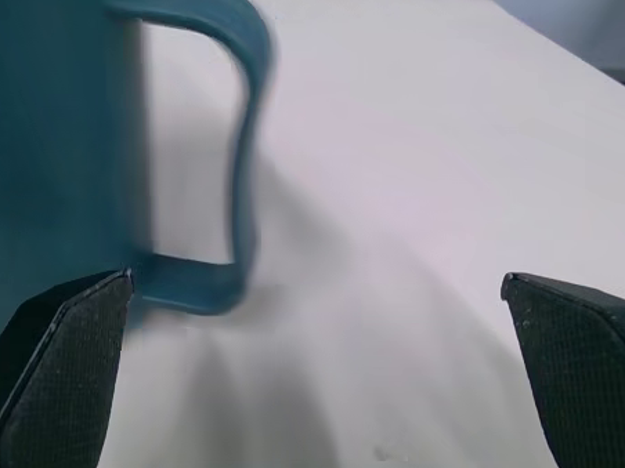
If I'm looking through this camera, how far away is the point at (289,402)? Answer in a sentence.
The point at (289,402) appears at a camera distance of 13.6 cm.
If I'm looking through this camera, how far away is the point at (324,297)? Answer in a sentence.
The point at (324,297) appears at a camera distance of 16.4 cm.
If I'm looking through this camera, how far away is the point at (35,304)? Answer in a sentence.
The point at (35,304) appears at a camera distance of 7.4 cm.
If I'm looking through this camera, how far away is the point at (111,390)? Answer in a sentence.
The point at (111,390) appears at a camera distance of 8.7 cm.
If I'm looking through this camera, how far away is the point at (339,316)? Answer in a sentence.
The point at (339,316) appears at a camera distance of 15.9 cm.
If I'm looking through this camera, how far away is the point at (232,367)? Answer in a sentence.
The point at (232,367) appears at a camera distance of 14.1 cm.
